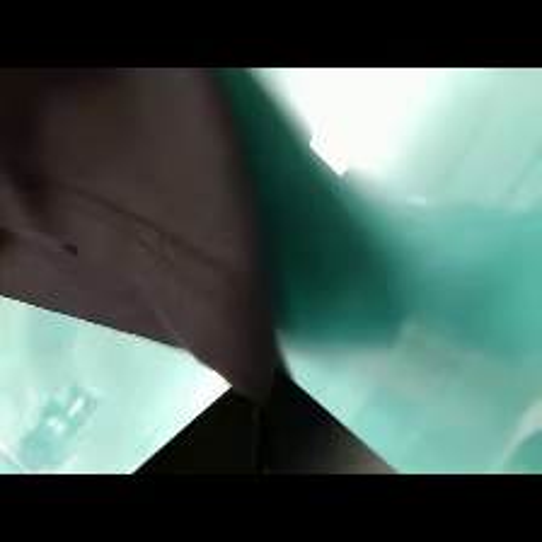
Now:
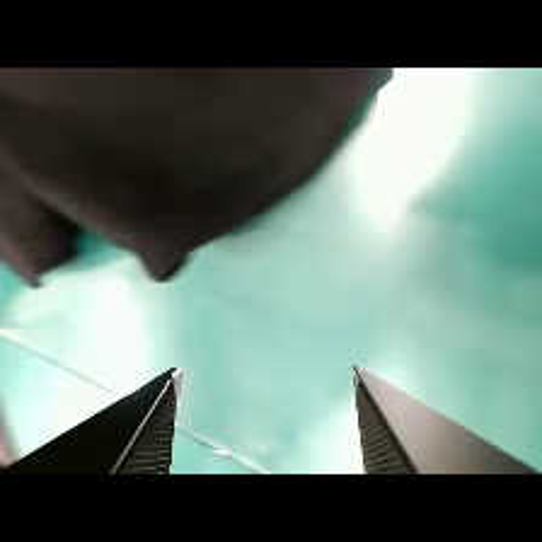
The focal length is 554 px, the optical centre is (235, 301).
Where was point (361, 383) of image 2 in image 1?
on the gripper
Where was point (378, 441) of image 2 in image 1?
on the gripper
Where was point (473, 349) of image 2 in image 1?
out of view
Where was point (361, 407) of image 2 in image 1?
on the gripper
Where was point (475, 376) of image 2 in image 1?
out of view
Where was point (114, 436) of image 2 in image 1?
on the gripper
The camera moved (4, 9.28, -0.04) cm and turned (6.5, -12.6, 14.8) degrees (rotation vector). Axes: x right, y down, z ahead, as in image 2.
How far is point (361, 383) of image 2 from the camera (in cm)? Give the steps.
Same point in image 1: it moves with the camera, so can't triangulate
Depth ≈ 15.2 cm
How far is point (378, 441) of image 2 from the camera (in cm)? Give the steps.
Same point in image 1: it moves with the camera, so can't triangulate
Depth ≈ 13.9 cm
